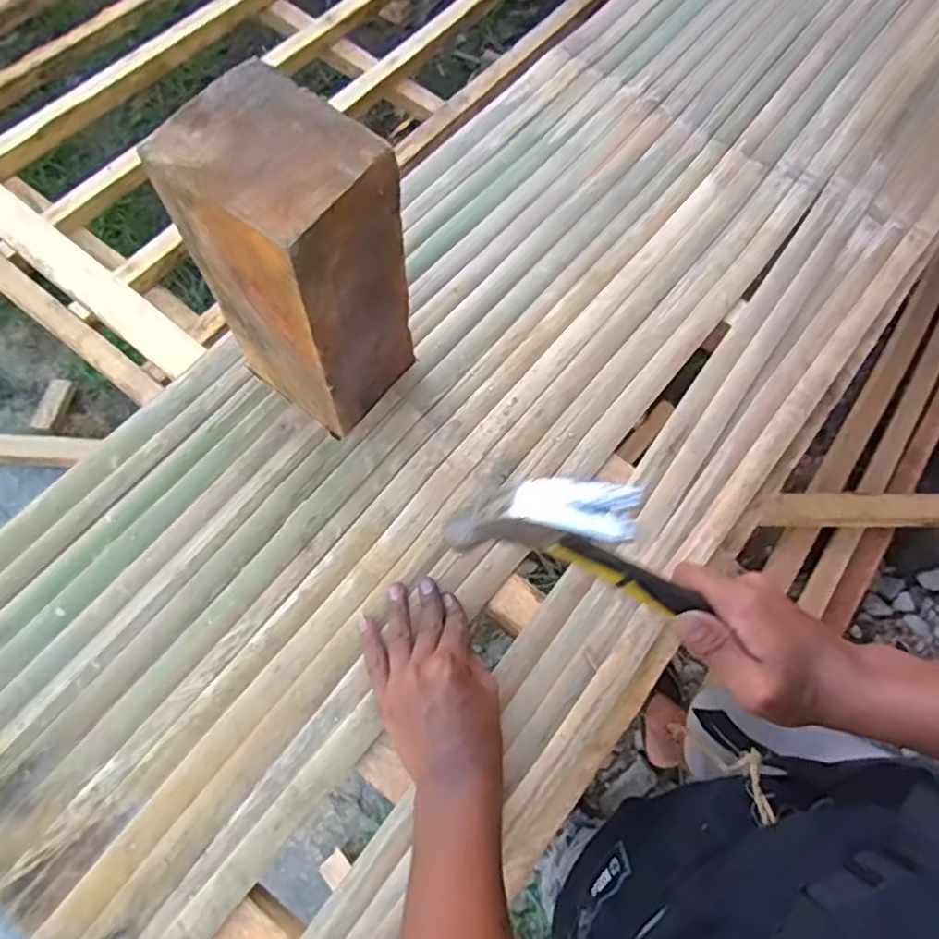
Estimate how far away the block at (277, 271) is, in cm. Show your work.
Edge pixels: (218, 77), (387, 391)
Actual size ≈ 26.4 cm
Size in the image = √((387 − 218)² + (391 − 77)²) = 357 px
Focal length ≈ 660 px
Depth = focal length × actual size ÷ size in the image = 660 × 26.4 ÷ 357 = 48.8 cm
